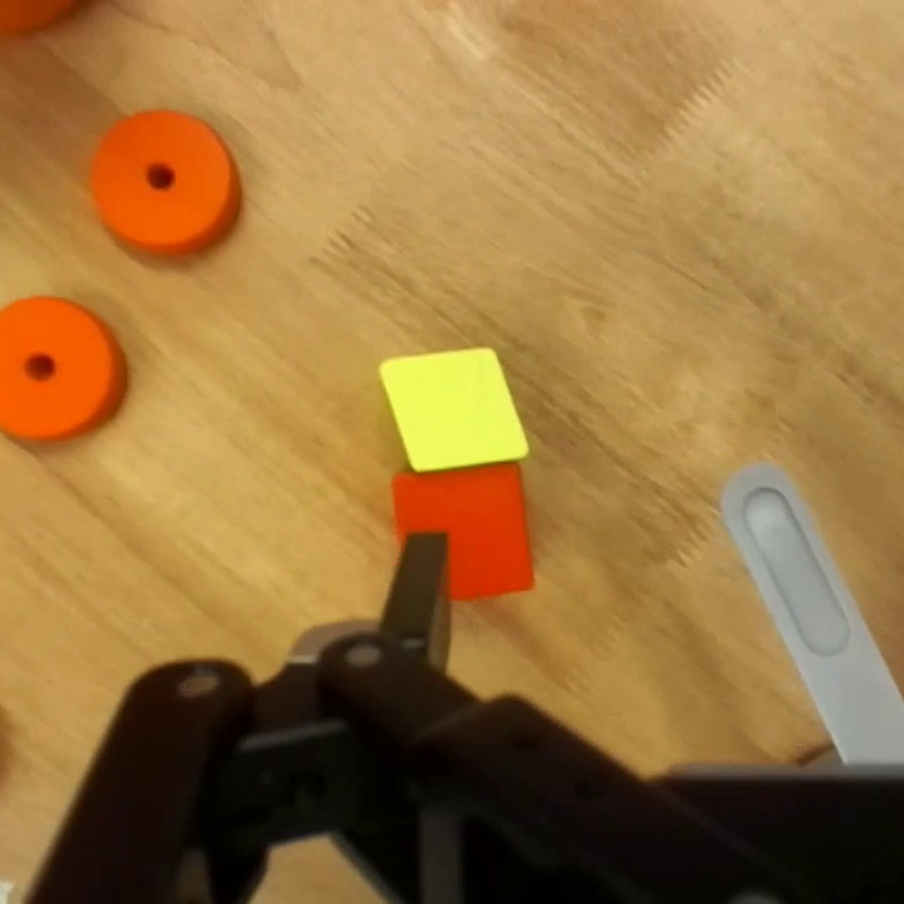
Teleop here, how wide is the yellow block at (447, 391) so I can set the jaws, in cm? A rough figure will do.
3cm.
